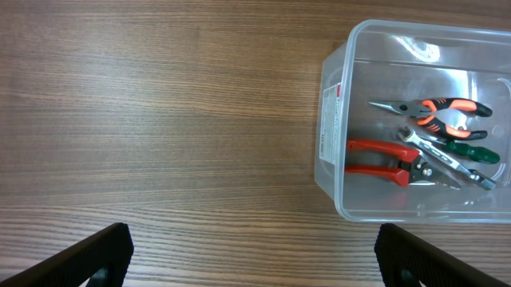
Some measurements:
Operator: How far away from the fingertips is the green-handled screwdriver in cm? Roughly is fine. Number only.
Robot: 39
